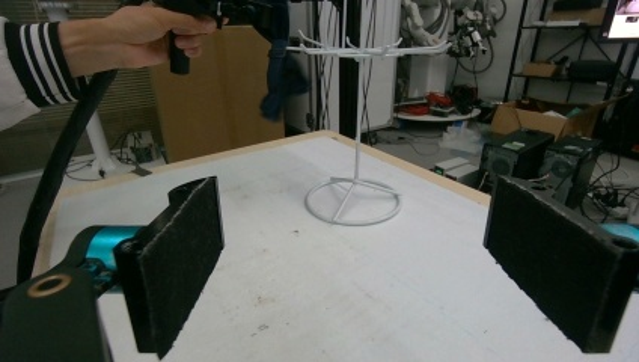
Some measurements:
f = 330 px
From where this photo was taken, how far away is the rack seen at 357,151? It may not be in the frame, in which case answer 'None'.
0.46 m
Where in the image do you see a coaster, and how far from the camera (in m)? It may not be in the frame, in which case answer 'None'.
None
